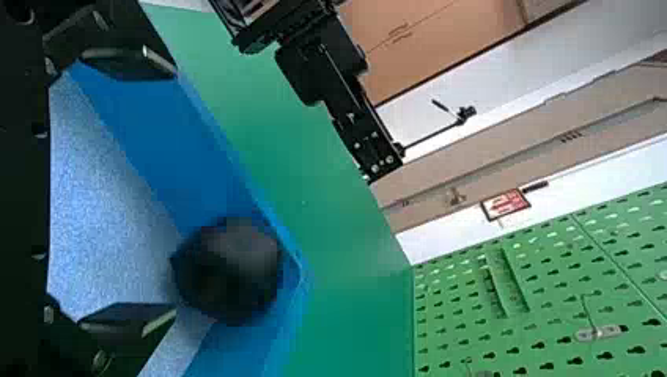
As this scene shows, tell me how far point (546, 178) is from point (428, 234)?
547 mm

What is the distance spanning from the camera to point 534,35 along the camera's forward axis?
2.47 meters

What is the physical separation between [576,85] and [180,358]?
273.4 cm

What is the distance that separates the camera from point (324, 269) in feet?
2.08

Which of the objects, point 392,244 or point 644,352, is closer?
point 644,352

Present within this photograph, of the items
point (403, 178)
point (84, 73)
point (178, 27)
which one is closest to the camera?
point (84, 73)

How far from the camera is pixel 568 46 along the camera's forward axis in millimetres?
2442

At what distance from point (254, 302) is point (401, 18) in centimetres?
282.6

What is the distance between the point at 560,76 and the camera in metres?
2.53

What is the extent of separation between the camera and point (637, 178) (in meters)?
1.15

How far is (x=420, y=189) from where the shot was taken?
1934 mm

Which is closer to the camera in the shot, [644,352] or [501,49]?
[644,352]

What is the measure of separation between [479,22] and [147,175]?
2.84 meters

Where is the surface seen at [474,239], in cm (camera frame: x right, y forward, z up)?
(54.4, 132.5, -18.8)

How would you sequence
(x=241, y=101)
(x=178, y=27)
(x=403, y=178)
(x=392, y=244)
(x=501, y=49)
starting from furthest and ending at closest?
(x=501, y=49), (x=403, y=178), (x=392, y=244), (x=241, y=101), (x=178, y=27)

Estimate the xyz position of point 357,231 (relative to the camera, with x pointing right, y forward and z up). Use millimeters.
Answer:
(59, 886, -104)

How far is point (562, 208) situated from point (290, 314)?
4.115 ft

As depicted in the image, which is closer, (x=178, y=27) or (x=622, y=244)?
(x=178, y=27)

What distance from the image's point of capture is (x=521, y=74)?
259.2cm

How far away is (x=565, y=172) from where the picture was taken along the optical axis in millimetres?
1398

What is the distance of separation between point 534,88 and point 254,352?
297.6 centimetres

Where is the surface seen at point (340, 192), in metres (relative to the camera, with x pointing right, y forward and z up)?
(0.015, 0.905, -0.002)

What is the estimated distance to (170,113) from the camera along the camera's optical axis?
304 mm
